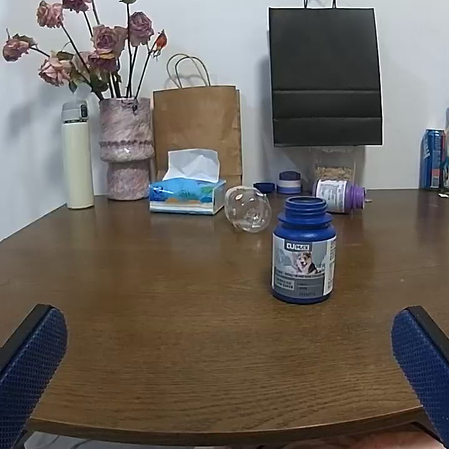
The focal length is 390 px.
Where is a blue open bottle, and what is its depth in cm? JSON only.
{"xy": [303, 259], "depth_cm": 35.4}
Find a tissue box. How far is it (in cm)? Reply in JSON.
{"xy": [188, 190], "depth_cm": 72.6}
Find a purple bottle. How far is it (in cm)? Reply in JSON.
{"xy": [339, 196], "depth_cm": 70.1}
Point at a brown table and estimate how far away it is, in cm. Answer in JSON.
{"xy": [168, 330], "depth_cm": 32.3}
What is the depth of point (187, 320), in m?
0.340
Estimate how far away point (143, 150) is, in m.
0.868
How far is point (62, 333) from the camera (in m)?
0.103
